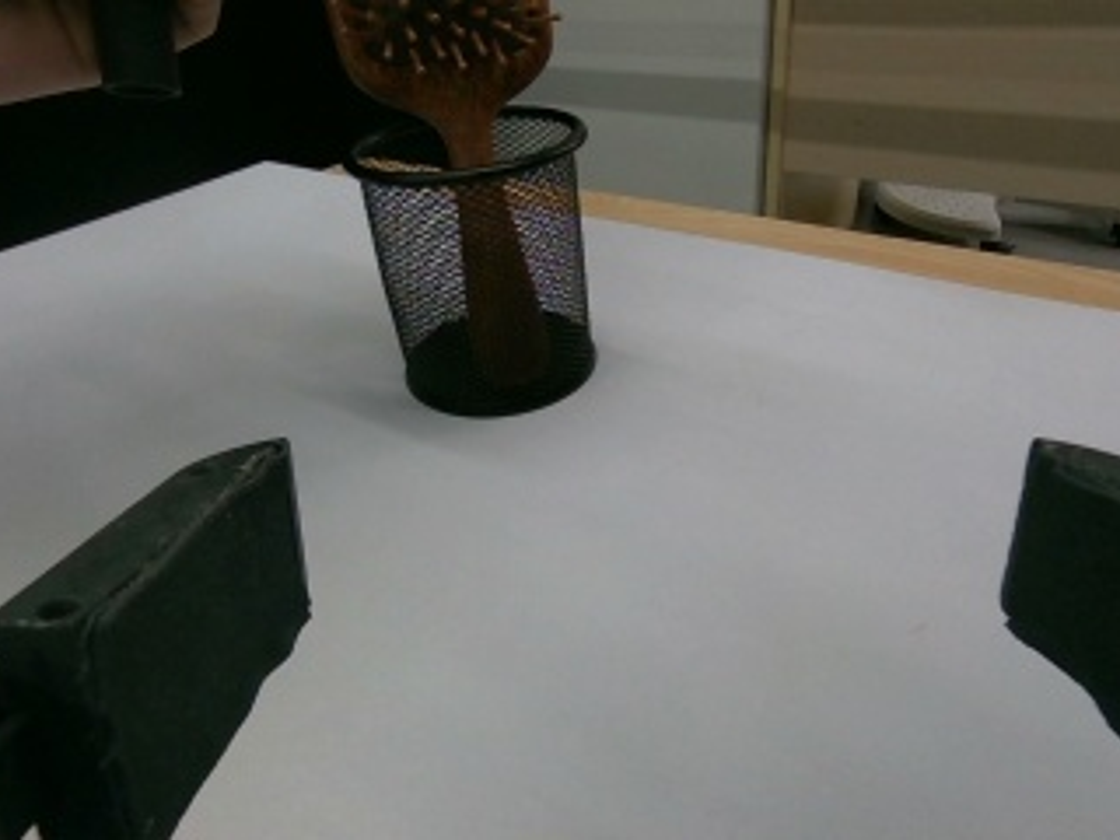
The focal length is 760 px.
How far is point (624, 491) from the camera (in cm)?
26.1
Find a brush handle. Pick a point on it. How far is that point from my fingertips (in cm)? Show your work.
Where the fingertips would meet: at (643, 463), depth ≈ 11.2 cm
Brush handle: at (124, 82), depth ≈ 27.3 cm
Forward = object depth - fingertip depth = 27.3 - 11.2 = 16.1 cm
Right of the fingertips ≈ -17.5 cm
Down from the fingertips ≈ -12.8 cm
Total distance = sqrt(forward^2 + right^2 + down^2) = sqrt(16.1^2 + (-17.5)^2 + (-12.8)^2) = 27.0 cm
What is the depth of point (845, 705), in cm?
18.8
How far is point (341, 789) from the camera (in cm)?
17.9
